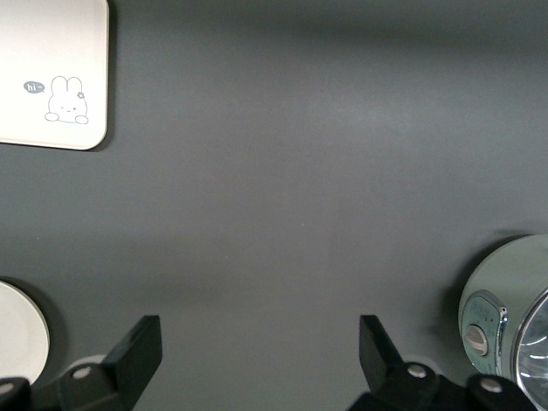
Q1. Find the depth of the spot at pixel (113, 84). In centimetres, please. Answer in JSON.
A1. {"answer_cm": 48}

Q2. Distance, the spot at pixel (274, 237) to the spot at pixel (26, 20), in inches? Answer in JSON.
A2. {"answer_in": 18}

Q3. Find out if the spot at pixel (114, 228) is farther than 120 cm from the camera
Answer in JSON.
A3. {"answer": false}

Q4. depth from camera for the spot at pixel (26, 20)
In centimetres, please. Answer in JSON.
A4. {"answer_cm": 46}

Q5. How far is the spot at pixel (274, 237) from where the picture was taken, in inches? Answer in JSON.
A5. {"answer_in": 20}

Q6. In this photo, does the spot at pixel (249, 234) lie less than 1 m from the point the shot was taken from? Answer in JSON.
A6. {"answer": true}

